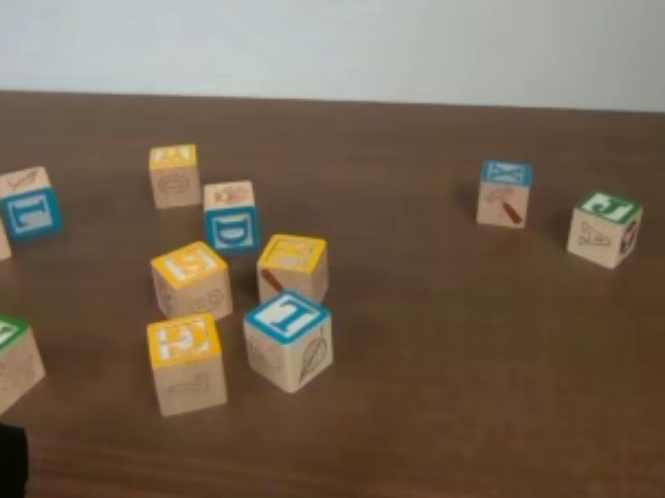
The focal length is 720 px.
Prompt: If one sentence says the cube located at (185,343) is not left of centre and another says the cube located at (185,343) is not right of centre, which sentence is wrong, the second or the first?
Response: the first

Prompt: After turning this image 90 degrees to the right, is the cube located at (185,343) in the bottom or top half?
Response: top

